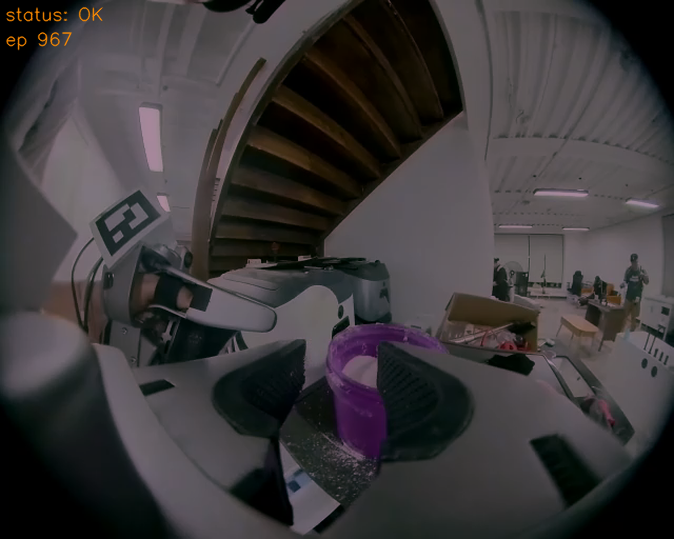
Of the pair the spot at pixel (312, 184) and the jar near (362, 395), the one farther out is the spot at pixel (312, 184).
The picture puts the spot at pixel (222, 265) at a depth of one hundred forty-four centimetres.
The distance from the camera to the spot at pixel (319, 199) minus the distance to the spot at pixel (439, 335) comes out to seventy-eight centimetres.
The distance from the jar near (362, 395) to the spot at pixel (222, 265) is one hundred seventy-nine centimetres.
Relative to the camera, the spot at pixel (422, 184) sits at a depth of one hundred twenty-three centimetres.
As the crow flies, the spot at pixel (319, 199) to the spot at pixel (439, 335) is one hundred forty-one centimetres.
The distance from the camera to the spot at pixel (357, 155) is one hundred eleven centimetres.
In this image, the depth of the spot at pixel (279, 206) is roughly one hundred thirty-seven centimetres.
